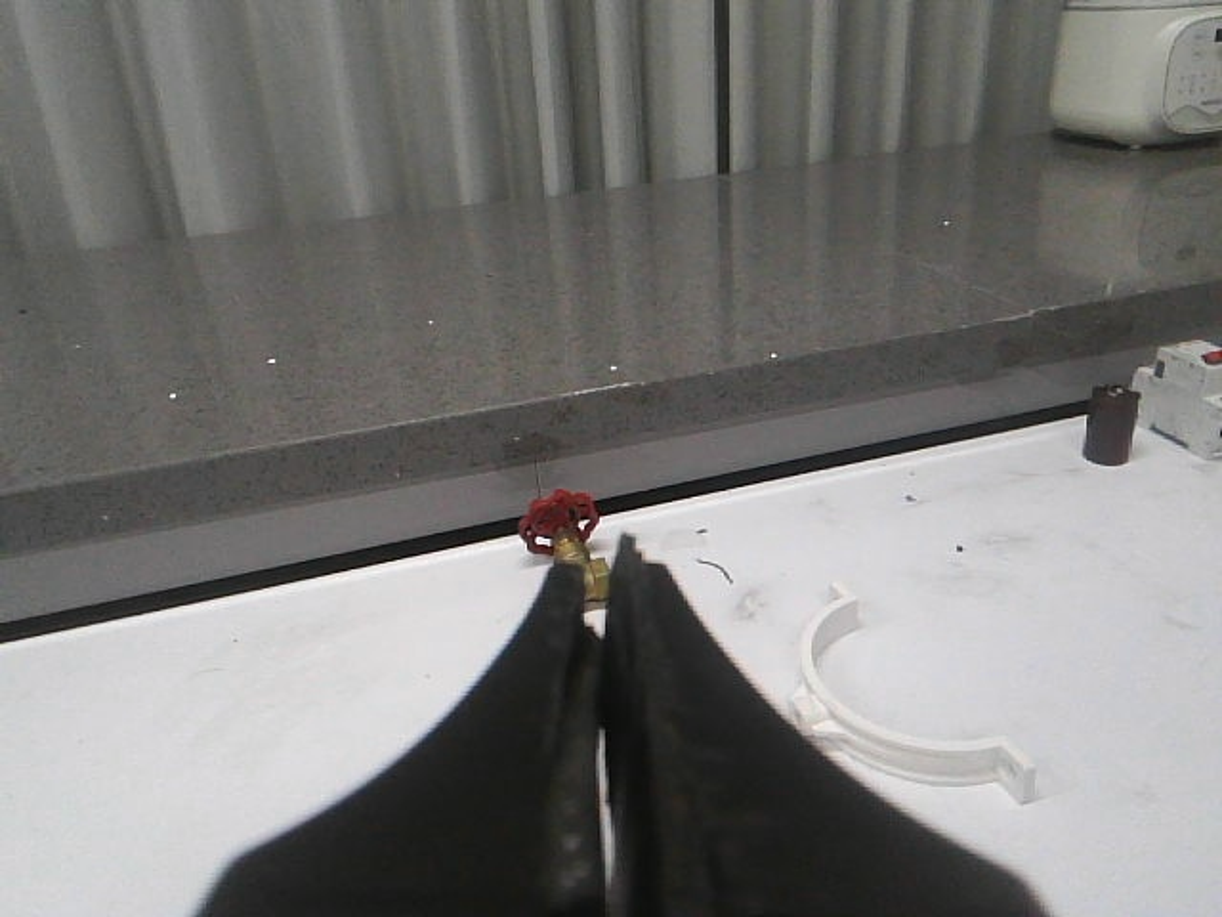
approx. length of the dark cylinder at [1114, 402]:
55 millimeters
